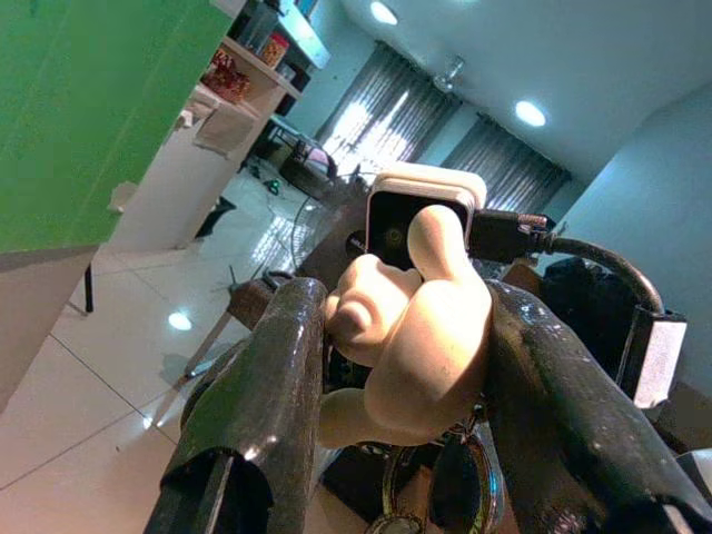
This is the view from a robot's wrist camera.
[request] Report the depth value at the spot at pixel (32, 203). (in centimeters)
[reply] 44.8 centimeters
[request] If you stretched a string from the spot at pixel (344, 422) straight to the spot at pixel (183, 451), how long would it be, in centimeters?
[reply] 4.5 centimeters
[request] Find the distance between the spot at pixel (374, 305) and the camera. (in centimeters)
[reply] 9.2 centimeters
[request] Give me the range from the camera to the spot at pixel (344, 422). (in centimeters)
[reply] 10.0 centimeters
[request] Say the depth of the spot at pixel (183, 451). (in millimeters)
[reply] 60 millimeters
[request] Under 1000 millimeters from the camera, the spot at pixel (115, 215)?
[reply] Yes
